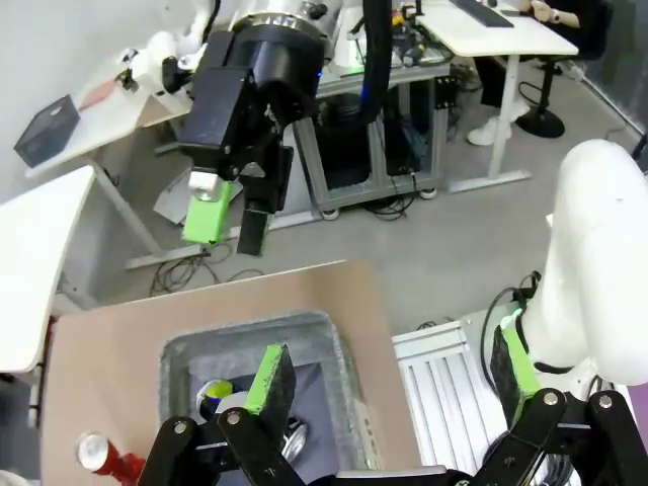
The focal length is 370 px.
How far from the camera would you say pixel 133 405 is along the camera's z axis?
45.8 cm

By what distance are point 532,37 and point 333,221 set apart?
127.4 centimetres

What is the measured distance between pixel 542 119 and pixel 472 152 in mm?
630

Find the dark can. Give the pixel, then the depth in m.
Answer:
(215, 393), 0.399 m

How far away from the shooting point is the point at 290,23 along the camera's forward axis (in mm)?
223

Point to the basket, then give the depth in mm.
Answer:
[258, 330], 432 mm

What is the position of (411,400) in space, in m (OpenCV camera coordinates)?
(0.144, 0.251, 0.561)

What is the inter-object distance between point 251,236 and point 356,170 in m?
1.429

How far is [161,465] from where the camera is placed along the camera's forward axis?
0.081 m

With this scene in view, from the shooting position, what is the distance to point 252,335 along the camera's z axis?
44.0cm

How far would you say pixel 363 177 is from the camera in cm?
168.6

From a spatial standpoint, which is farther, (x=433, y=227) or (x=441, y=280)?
(x=433, y=227)

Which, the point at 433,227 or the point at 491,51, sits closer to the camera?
the point at 491,51

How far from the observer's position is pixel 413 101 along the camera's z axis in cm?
158.8

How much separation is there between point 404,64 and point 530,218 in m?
0.969

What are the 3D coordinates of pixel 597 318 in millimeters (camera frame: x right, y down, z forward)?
(223, 57, 238)

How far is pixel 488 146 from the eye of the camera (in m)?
1.959

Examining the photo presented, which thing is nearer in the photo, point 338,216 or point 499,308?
point 499,308

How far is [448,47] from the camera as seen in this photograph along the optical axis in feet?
3.999

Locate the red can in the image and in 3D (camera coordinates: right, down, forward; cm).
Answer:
(100, 457), at (-24.5, 22.8, 30.3)
